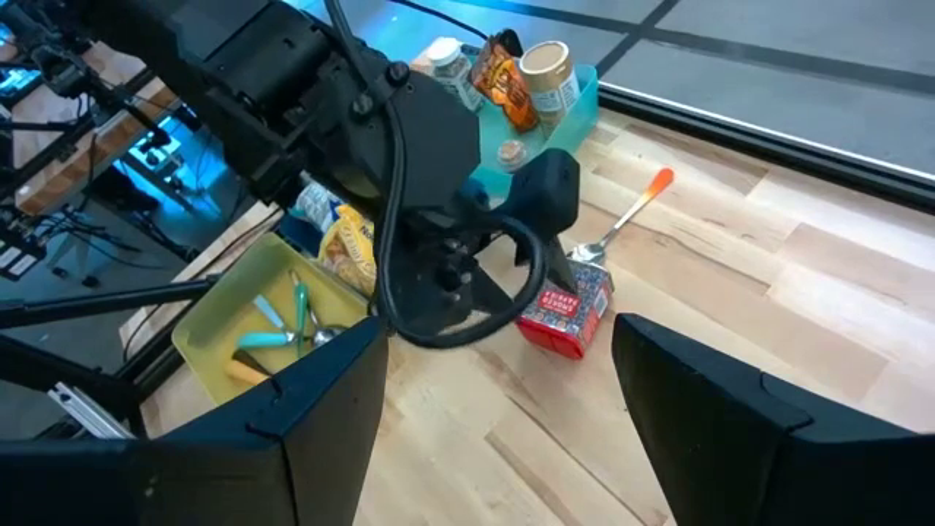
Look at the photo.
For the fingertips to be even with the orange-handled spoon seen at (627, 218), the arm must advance 40.5cm.
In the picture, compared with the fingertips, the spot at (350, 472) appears lower.
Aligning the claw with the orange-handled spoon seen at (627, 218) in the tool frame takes 16.5cm to the right and 8.5cm down.
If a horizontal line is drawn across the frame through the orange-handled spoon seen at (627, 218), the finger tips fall below it.
